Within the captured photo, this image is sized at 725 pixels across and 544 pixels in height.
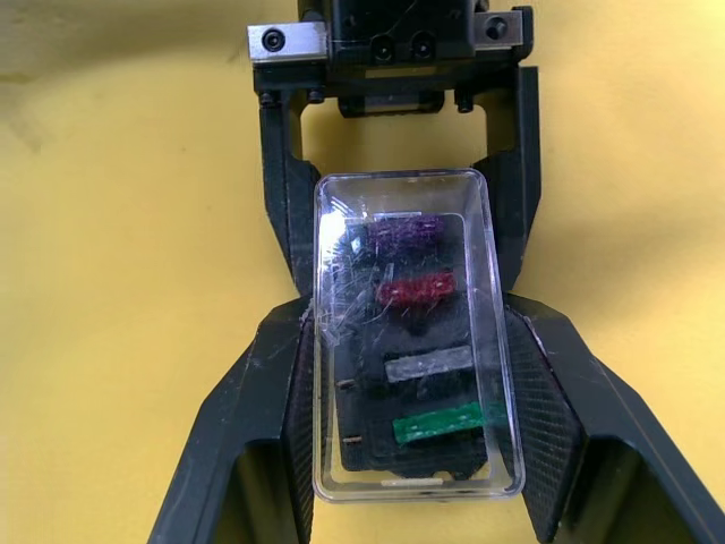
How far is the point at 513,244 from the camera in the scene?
123mm

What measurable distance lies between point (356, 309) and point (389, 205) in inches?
1.01

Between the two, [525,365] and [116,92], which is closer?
[525,365]

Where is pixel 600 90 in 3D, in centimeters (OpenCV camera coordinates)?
(8.7, -6.5, 16.3)

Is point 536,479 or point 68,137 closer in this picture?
point 536,479

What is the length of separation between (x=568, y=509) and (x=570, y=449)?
0.011m

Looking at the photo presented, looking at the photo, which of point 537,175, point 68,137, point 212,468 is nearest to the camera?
point 212,468

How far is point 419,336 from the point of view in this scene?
0.304 ft

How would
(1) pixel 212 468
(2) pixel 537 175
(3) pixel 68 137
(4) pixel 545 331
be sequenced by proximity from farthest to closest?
(3) pixel 68 137 > (2) pixel 537 175 > (4) pixel 545 331 > (1) pixel 212 468

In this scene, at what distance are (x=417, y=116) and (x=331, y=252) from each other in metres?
0.089

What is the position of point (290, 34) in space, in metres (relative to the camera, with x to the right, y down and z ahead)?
(-0.019, -0.060, 0.115)

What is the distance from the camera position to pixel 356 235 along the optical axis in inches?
3.96

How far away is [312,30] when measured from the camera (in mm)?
114

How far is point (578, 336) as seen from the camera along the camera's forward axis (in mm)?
76

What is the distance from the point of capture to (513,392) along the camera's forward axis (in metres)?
0.085

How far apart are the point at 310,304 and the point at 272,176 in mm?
48

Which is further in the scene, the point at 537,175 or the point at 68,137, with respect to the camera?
the point at 68,137

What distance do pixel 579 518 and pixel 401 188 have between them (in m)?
0.070

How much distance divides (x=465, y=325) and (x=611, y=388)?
3.3 centimetres

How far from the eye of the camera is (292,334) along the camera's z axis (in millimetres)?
81

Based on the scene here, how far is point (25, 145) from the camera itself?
164mm

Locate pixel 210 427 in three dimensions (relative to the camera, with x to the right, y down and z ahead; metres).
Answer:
(-0.021, 0.022, 0.062)

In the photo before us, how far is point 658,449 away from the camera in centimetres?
5.8
